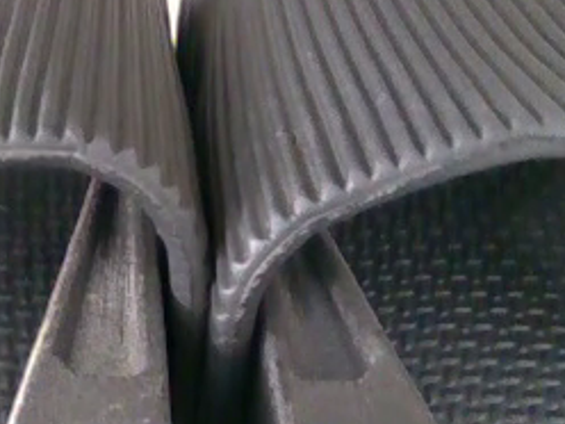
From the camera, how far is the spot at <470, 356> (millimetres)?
Around 148 millimetres.
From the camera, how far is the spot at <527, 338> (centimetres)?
About 15.0 centimetres from the camera.
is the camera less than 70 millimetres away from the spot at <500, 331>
Nope.
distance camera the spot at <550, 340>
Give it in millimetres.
About 150 millimetres.
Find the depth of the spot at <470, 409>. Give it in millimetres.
I'd estimate 142 millimetres.
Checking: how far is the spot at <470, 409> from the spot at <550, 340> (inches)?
Best guess: 0.8 inches.
